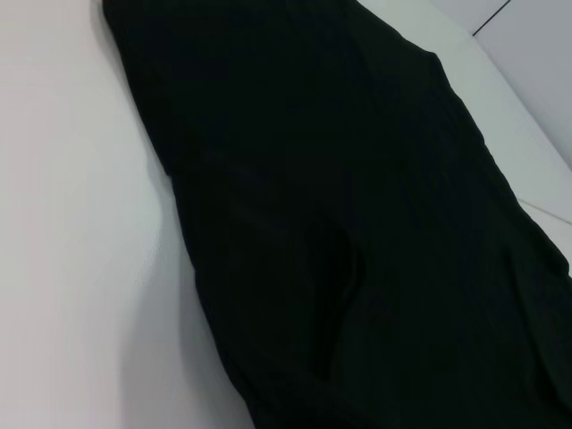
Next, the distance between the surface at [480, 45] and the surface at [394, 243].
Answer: 91.0 centimeters
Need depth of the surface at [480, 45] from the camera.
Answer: 114.7 centimeters
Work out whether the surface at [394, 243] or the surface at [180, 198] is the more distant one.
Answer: the surface at [394, 243]
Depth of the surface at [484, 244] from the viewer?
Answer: 49.8 centimeters
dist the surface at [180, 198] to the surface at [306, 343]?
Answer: 9.8 centimeters
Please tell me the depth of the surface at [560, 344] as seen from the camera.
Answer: 46.1 centimeters
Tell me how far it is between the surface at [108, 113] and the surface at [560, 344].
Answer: 40.2 centimeters
